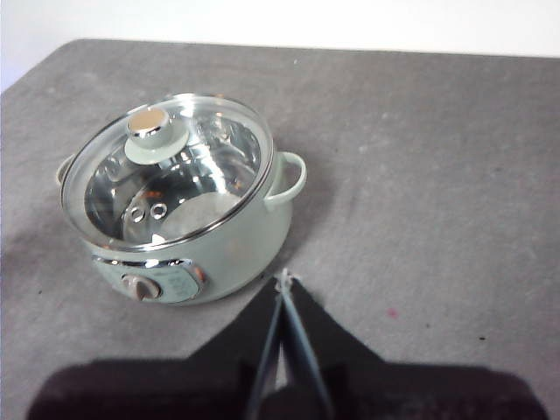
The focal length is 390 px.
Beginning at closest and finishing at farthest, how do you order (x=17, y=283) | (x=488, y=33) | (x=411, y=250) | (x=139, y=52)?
(x=411, y=250), (x=17, y=283), (x=488, y=33), (x=139, y=52)

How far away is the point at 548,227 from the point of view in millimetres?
465

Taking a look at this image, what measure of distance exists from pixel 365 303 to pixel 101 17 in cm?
90.7

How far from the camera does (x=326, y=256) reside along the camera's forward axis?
1.601 ft

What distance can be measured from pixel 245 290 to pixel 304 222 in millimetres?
120

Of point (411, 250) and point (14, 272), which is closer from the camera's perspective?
point (411, 250)

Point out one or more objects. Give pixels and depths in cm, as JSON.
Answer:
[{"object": "pot", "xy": [237, 249], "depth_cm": 40.7}]

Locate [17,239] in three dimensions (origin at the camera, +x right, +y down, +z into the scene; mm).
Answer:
(-400, 46, 589)

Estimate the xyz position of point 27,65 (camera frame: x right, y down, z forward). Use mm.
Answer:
(-727, -403, 1106)

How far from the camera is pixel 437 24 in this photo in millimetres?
684

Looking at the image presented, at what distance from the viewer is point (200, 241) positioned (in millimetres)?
374

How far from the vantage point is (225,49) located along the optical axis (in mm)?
854

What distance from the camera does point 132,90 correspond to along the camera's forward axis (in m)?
0.803

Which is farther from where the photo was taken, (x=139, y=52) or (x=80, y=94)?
(x=139, y=52)

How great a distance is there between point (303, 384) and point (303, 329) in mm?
12

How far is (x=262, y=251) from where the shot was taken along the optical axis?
44.2 cm

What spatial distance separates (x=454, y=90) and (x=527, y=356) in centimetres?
42.9

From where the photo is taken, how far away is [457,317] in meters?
0.416
